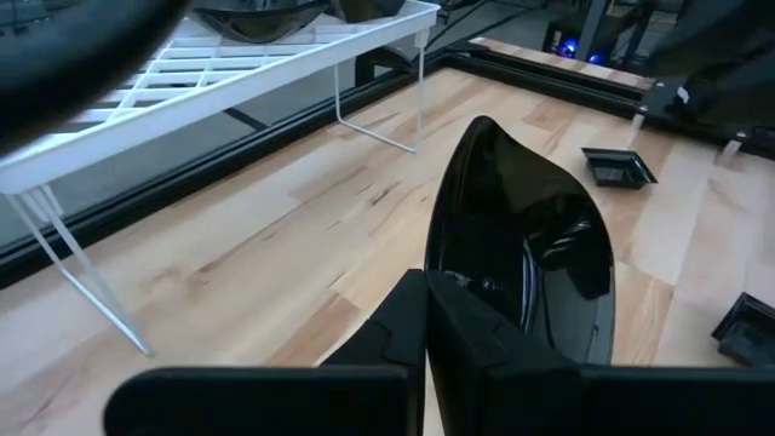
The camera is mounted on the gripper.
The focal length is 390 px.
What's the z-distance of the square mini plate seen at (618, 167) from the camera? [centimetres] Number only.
42.3

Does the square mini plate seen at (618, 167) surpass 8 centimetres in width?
no

